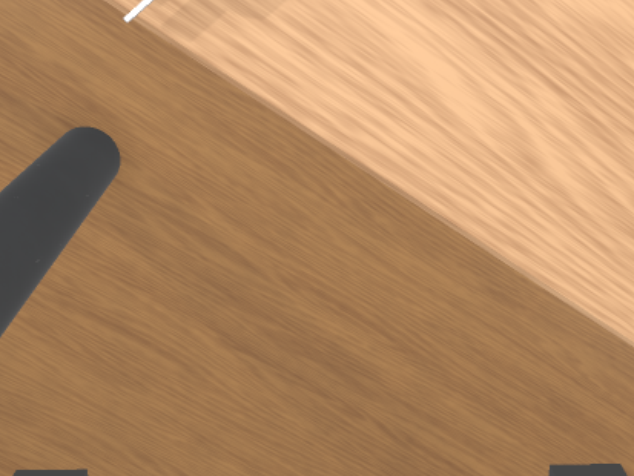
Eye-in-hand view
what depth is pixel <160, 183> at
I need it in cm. About 110 cm
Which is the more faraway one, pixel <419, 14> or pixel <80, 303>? Pixel <80, 303>
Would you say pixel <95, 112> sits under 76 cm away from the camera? No
